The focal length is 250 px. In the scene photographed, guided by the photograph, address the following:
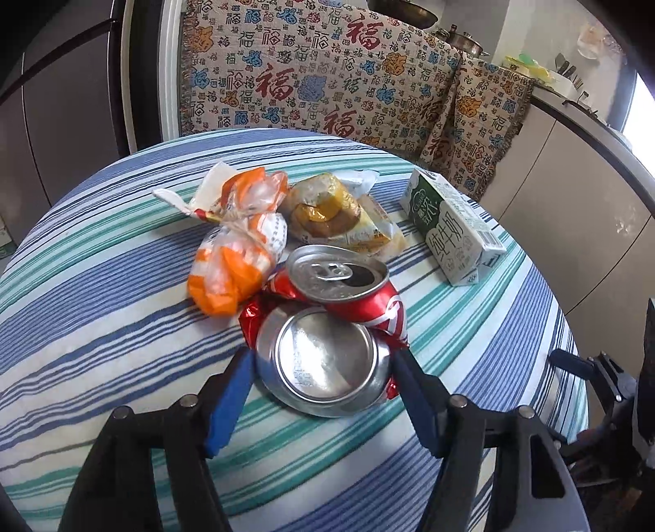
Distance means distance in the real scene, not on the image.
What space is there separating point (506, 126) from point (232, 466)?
1.014 meters

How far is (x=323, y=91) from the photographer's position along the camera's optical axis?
2.128 ft

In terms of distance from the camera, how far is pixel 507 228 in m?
0.696

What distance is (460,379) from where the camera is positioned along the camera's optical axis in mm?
152

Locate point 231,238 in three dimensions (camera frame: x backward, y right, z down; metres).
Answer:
(-0.135, -0.052, -0.024)

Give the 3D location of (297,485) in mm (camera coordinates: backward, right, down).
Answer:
(-94, -13, 102)

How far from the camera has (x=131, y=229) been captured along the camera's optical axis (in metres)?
0.175

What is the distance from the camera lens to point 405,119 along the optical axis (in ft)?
2.601

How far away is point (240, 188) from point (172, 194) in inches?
2.16

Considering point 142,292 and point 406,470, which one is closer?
point 406,470

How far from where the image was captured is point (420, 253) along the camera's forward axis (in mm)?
226

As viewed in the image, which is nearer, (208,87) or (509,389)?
(509,389)

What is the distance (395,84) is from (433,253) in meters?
0.817

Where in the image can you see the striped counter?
(102, 327)

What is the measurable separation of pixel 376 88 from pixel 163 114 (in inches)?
27.52

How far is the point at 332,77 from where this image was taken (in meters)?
0.611

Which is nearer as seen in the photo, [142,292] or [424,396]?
[424,396]

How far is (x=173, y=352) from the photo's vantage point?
0.125 m
